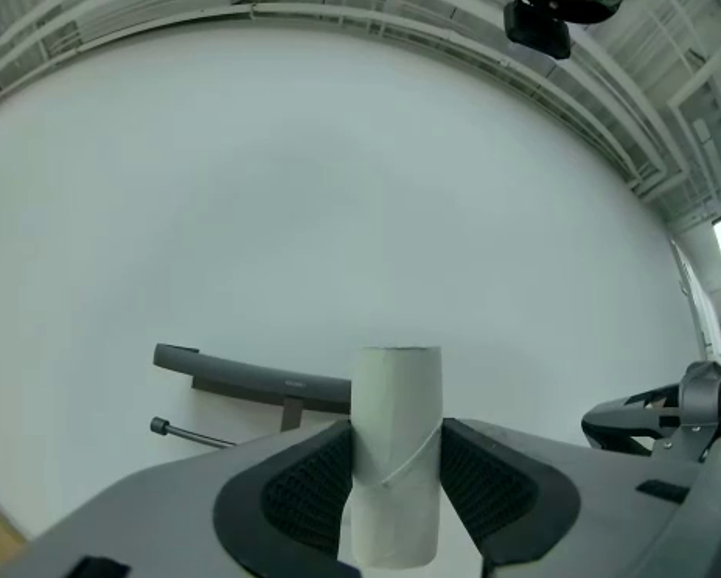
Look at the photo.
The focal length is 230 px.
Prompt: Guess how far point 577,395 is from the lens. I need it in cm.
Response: 33.7cm.

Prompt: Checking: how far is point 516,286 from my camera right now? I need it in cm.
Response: It's roughly 40.5cm from the lens.

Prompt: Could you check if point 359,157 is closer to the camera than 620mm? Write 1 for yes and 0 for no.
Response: 1

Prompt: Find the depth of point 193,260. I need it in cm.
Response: Looks like 32.1cm.

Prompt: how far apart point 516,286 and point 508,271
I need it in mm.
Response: That's roughly 36mm.

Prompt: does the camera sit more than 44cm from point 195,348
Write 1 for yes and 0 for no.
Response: 0

